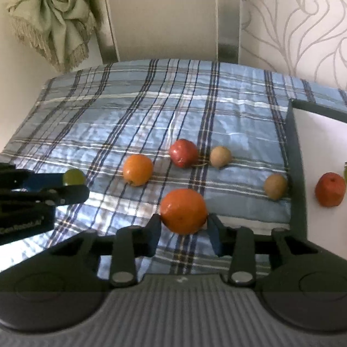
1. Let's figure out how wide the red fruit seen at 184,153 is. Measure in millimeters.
30 millimeters.
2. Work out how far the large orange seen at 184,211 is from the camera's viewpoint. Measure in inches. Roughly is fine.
5 inches.
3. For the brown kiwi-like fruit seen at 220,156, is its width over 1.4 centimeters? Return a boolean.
True
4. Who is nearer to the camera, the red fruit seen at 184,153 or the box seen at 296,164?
The box.
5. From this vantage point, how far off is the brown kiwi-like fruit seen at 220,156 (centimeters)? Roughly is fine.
21 centimeters.
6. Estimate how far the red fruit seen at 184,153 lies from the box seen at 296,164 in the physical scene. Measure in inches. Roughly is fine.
5 inches.
